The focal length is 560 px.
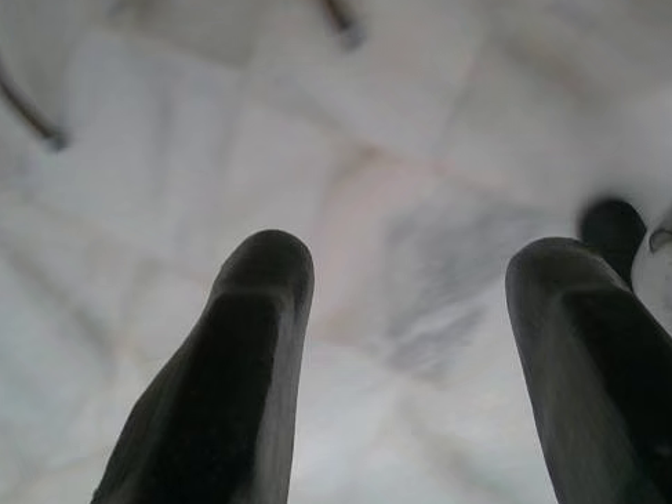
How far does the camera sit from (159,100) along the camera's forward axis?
0.81 metres

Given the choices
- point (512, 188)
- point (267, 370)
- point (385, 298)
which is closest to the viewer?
point (267, 370)

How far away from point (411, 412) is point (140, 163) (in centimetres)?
49.8

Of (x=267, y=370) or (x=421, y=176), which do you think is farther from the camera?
(x=421, y=176)

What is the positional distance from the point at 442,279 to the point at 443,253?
0.099ft

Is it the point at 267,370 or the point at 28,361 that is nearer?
the point at 267,370

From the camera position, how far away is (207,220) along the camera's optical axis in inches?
30.48

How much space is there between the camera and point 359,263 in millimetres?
679

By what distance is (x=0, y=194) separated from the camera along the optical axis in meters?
0.89

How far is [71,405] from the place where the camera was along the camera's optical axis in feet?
2.92

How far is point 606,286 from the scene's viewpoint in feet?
0.26

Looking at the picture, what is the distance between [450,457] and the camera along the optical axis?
0.67 meters

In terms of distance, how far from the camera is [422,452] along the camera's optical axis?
68.5 centimetres

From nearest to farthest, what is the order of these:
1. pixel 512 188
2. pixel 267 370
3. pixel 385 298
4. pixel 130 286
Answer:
pixel 267 370 → pixel 512 188 → pixel 385 298 → pixel 130 286

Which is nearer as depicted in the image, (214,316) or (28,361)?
(214,316)

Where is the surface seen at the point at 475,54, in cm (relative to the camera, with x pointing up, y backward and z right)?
(21.3, -60.6, 15.1)

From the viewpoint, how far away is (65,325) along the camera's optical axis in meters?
0.88

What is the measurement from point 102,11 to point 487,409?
0.75 m

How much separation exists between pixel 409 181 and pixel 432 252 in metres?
0.08

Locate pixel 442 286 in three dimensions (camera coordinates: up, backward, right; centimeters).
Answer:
(-3.9, -64.7, 12.1)

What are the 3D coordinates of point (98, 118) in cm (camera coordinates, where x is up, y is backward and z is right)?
(19.1, -83.4, -33.8)

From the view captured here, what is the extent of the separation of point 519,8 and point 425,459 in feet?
1.71

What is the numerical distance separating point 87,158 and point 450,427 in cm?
62.0
